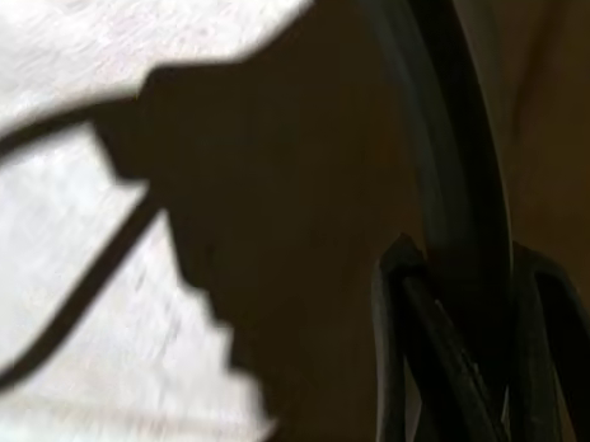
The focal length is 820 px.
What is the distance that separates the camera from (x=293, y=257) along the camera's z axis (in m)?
0.201

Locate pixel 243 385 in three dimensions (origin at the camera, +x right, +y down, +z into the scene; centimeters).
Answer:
(-1.3, 4.4, 21.9)

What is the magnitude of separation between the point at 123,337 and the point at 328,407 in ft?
0.185

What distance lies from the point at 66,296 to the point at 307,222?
0.197 feet

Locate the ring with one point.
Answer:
[434, 69]

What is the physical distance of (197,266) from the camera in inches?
7.97

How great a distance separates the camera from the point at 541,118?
0.186 meters

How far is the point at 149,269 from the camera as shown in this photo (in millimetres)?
203

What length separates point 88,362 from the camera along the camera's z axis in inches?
8.47

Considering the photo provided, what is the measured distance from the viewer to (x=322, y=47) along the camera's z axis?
0.585ft

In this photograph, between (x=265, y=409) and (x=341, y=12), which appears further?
(x=265, y=409)

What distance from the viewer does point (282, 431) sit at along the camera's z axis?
226 mm

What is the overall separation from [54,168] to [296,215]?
5.3 cm

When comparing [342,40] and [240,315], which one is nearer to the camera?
[342,40]

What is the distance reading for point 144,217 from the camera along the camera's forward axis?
19.7cm

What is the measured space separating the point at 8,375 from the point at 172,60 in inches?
3.66

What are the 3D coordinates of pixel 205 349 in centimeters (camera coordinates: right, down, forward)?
(-2.2, 3.3, 21.3)
